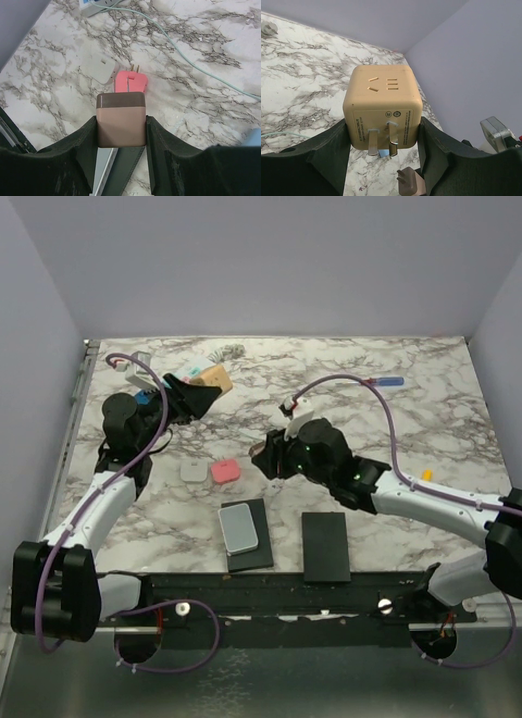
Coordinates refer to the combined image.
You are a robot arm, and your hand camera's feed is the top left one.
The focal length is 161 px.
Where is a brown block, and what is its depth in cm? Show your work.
Position in the image: (121, 118)
Endpoints: (120, 92), (122, 146)
Span in the image = sqrt((122 - 120)**2 + (146 - 92)**2) = 54 px
Real span ~ 4.3 cm
Depth = focal length * real span / span in the image = 161 * 4.3 / 54 = 12.8 cm
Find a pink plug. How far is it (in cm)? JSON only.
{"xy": [130, 81], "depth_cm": 31.9}
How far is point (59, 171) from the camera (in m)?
0.061
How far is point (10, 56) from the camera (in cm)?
50.8
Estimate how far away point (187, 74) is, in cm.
30.3
